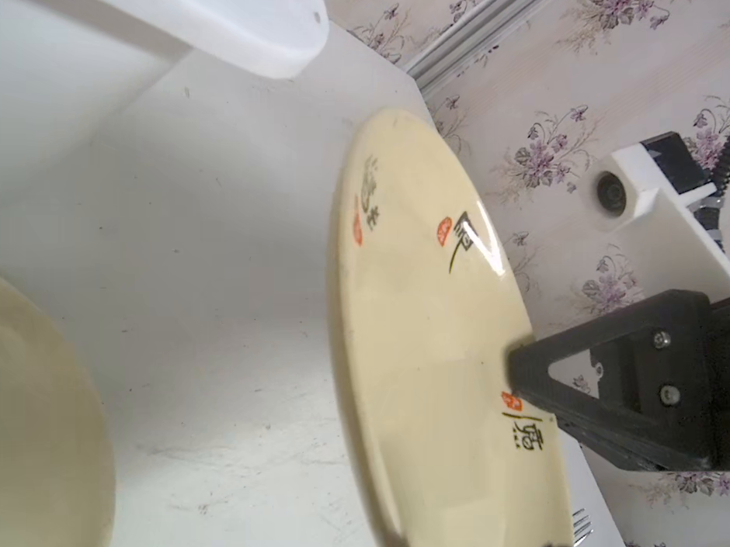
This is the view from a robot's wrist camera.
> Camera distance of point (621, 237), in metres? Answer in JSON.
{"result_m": 0.256}
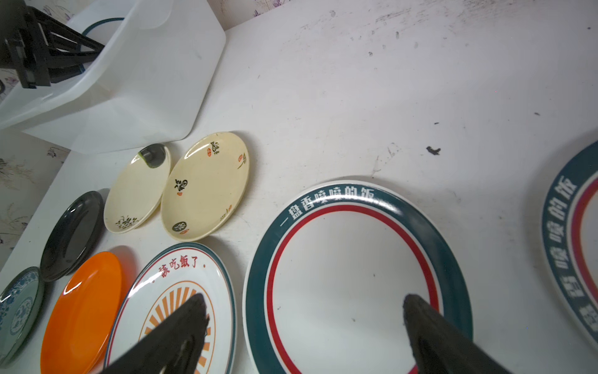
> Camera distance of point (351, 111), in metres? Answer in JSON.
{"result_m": 0.256}
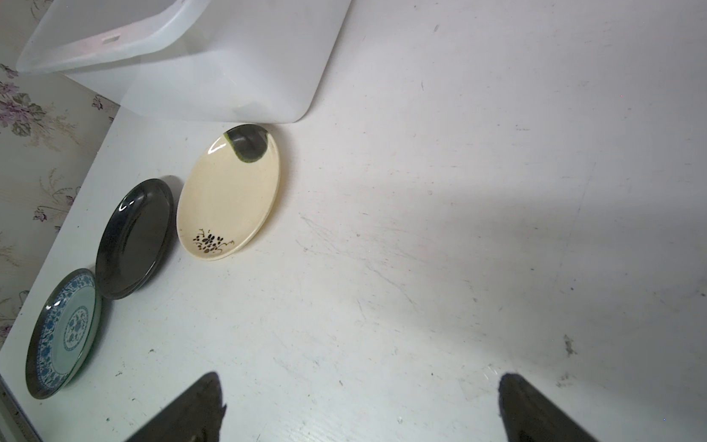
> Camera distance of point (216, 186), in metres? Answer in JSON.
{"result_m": 0.348}
